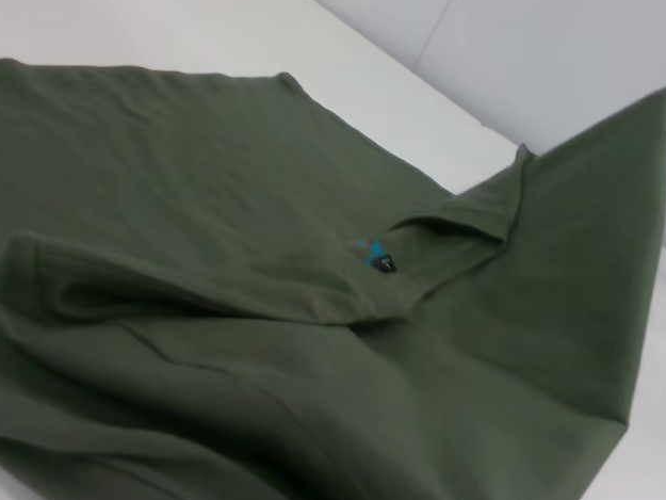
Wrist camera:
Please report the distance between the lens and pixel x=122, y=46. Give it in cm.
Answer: 55.2 cm.
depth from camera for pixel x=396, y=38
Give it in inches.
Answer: Roughly 44.2 in from the viewpoint.
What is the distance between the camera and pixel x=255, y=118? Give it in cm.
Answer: Roughly 55.1 cm.
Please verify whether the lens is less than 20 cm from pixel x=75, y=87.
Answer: nope
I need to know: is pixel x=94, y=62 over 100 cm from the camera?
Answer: nope
